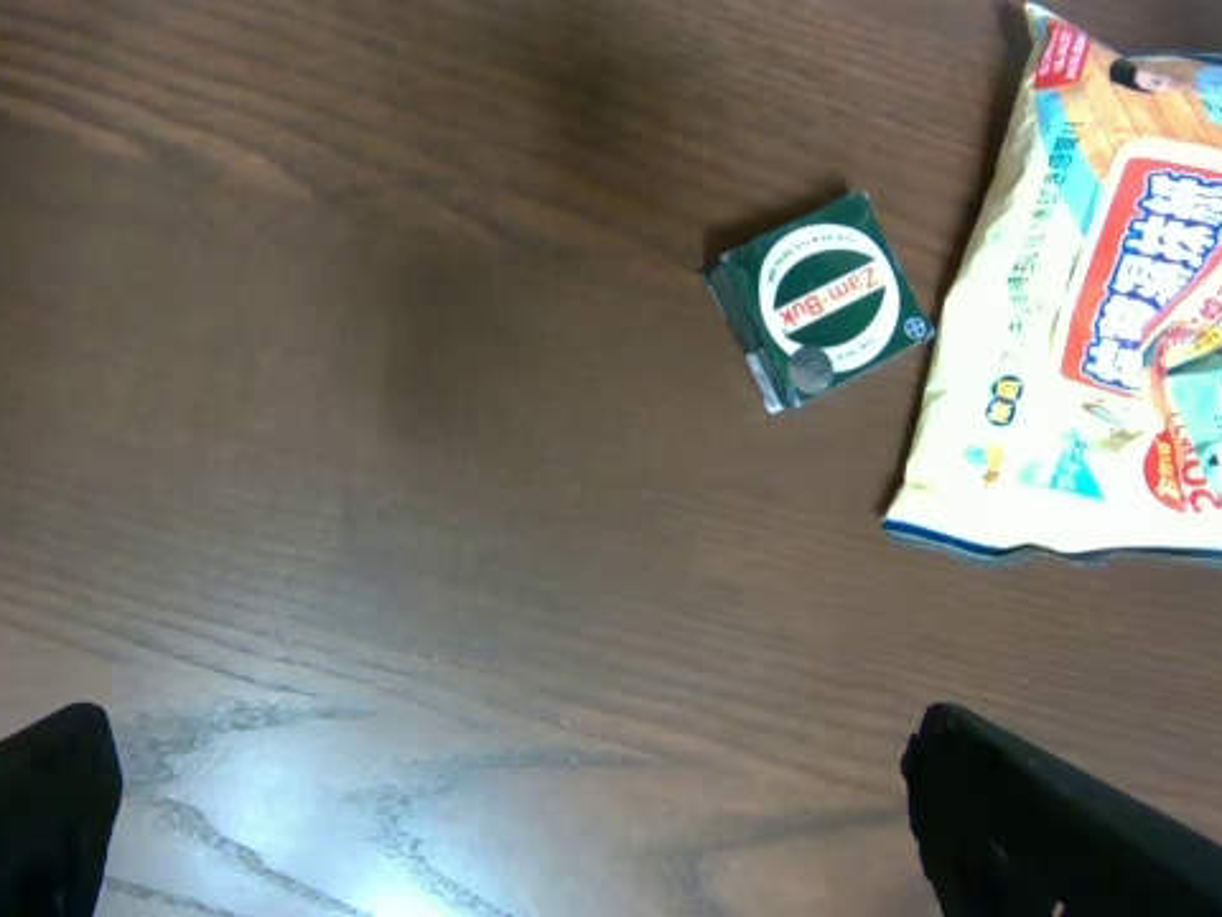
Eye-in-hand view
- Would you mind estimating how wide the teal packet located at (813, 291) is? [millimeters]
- about 66 mm
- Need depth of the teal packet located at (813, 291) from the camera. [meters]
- about 0.304 m
